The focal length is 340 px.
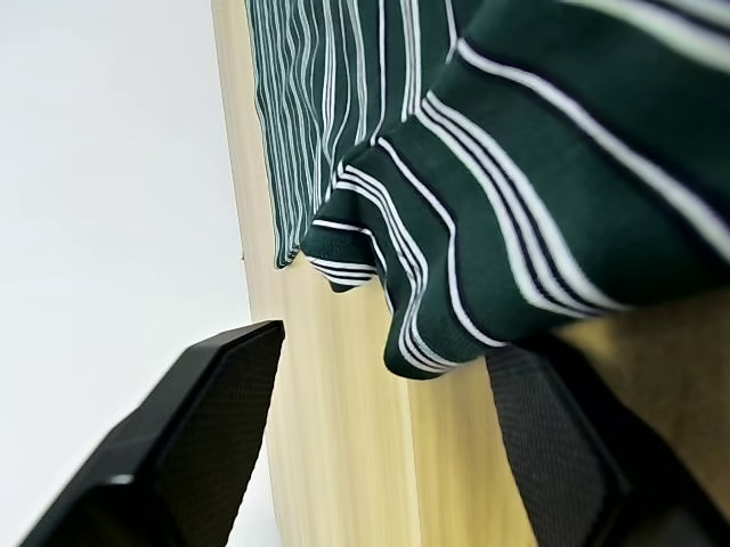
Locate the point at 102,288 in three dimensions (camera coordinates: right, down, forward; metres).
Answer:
(-0.462, -0.011, 0.589)

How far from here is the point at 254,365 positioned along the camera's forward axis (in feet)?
0.263

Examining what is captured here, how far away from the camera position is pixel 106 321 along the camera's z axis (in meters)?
0.597

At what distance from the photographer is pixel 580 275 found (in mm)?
63

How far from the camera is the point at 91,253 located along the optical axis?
577 mm

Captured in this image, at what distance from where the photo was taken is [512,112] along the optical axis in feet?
0.240

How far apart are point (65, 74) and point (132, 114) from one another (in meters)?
0.103

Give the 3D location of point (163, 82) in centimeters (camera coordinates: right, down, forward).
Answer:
(-36.1, -36.8, 59.6)

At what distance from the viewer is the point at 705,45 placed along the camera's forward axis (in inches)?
1.84

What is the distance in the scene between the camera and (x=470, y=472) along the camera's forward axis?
119 millimetres

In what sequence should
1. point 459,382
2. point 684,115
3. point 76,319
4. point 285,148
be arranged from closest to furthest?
point 684,115 < point 459,382 < point 285,148 < point 76,319

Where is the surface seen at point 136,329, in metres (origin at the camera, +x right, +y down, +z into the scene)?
(-0.424, 0.062, 0.620)

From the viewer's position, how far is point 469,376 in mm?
113

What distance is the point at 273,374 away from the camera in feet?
0.302

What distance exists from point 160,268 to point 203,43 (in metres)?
0.412

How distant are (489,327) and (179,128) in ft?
2.373

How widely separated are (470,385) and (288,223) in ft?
0.815

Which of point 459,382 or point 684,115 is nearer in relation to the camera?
point 684,115

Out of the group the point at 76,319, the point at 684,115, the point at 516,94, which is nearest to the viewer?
the point at 684,115

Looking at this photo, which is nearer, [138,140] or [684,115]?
[684,115]

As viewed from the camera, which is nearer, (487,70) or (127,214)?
(487,70)

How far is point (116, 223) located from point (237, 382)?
0.673 meters

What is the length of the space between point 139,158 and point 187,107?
126mm
